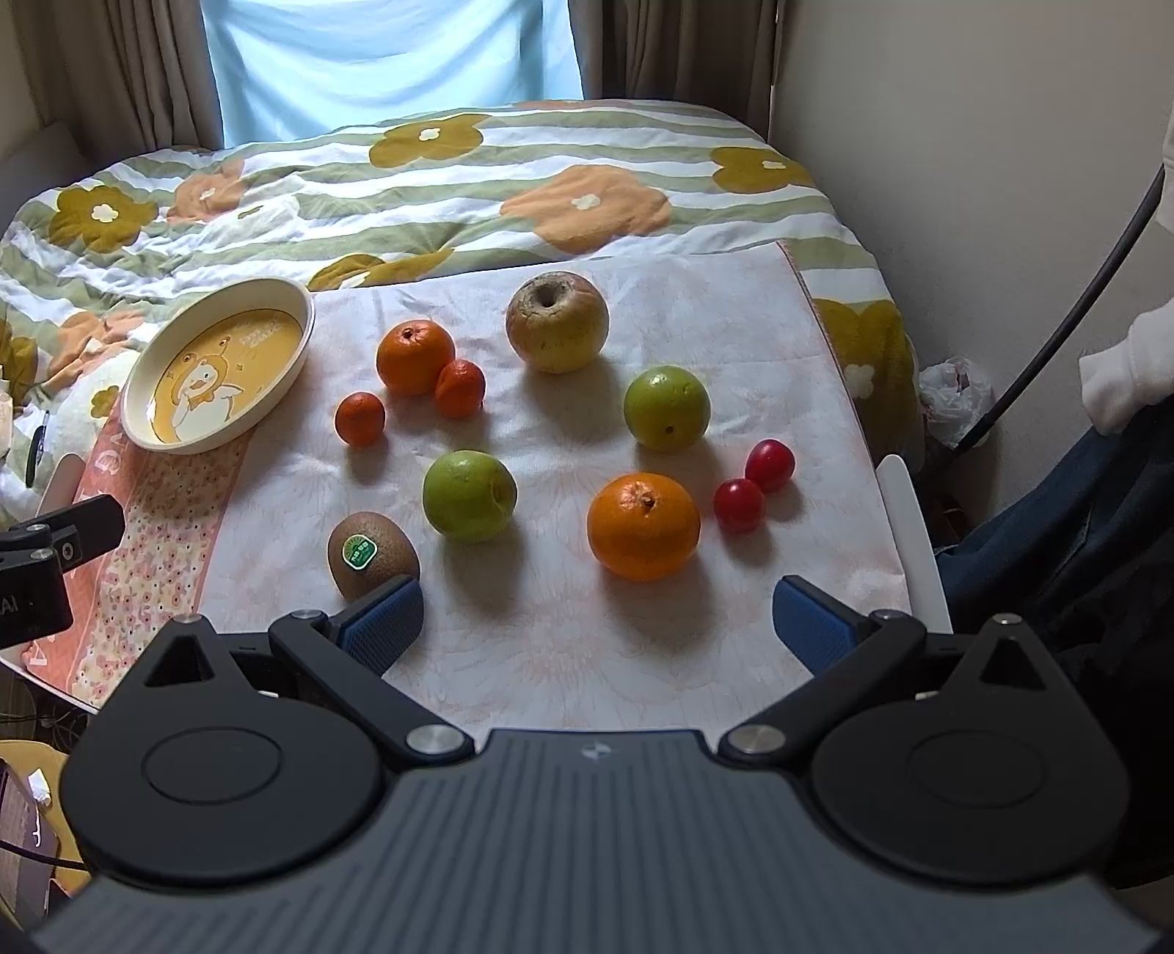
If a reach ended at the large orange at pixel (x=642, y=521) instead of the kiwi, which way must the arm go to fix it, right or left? left
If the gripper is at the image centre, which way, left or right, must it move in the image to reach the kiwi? left
